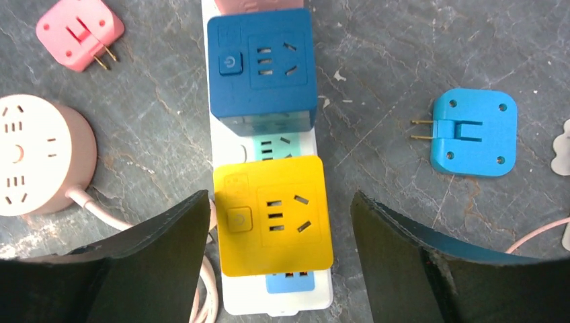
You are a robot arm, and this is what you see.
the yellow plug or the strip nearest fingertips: the yellow plug
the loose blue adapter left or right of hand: right
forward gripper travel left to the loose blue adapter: 7 centimeters
